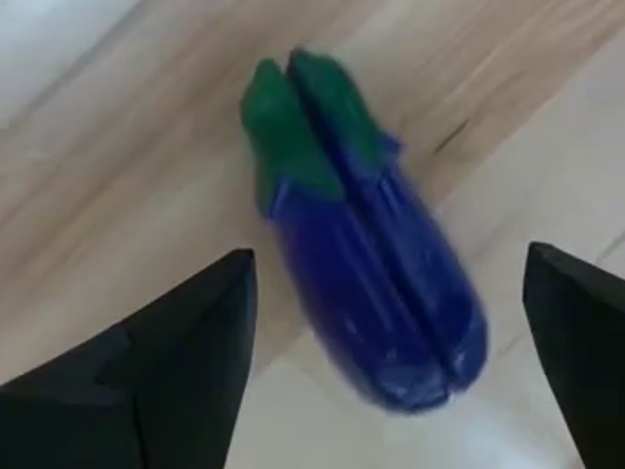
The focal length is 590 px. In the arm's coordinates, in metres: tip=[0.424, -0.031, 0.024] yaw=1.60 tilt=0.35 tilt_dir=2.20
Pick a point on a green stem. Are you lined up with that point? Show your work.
Green stem: pixel (292, 143)
Spot straight below the gripper: (387, 273)
Error right in the picture ≈ -0.017 m
Error up in the picture ≈ 0.025 m
Picture right, in the arm's axes = (cos(yaw), sin(yaw)) = (cos(1.60), sin(1.60)) = (-0.029, 1.000)
Picture up, in the arm's axes = (-sin(yaw), cos(yaw)) = (-1.000, -0.029)
Move = error right · picture right + error up · picture up = -0.017 · (-0.029, 1.000) + 0.025 · (-1.000, -0.029) = (-0.025, -0.018) m
Target = tip + move = (0.424, -0.031) + (-0.025, -0.018) = (0.399, -0.049) m
Length of the move = √((-0.025)² + (-0.018)²) = 0.031 m
Lined up (within 0.02 m)? 0.031 ≥ 0.02, so no
